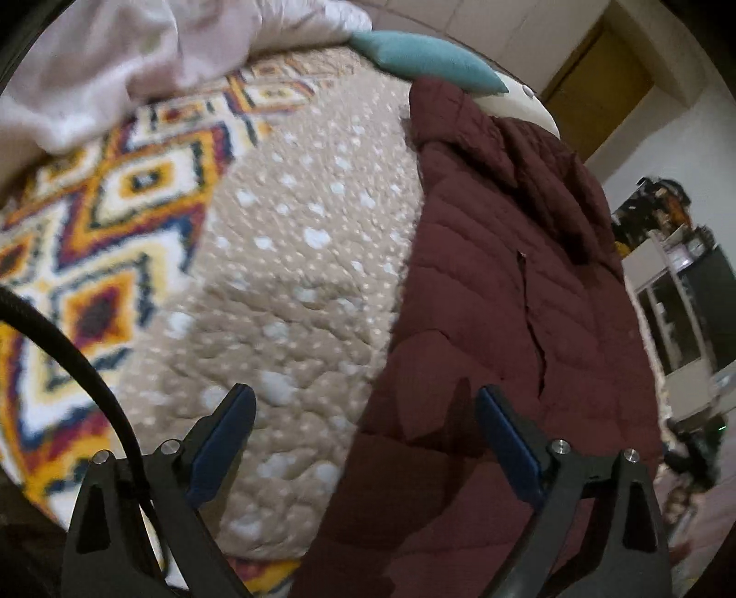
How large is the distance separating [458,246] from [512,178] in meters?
0.199

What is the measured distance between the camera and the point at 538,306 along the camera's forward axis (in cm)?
21.2

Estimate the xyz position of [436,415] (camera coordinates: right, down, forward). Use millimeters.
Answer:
(31, 47, 116)

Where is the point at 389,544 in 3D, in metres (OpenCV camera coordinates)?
(0.010, 0.096, 0.085)

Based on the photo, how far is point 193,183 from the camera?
16.4 centimetres

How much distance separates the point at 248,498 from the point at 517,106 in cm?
105.4

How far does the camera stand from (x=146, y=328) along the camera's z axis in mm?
112

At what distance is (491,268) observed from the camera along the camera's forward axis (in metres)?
0.192

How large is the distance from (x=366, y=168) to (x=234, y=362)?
0.199 metres

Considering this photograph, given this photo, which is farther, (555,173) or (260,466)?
(555,173)

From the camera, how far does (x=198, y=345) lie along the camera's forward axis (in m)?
0.117

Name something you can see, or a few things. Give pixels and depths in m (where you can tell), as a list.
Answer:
- maroon quilted puffer coat (497, 294): 0.181 m
- wooden door (598, 87)
- teal pillow (427, 57)
- rumpled pale pink blanket (137, 55)

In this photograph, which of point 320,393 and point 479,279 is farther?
point 479,279

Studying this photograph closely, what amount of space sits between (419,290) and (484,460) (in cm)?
9.6

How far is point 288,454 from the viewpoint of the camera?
0.108 meters

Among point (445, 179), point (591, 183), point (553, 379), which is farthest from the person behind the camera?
point (591, 183)

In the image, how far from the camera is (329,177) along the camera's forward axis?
208mm

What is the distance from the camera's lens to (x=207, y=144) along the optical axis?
18.7 cm
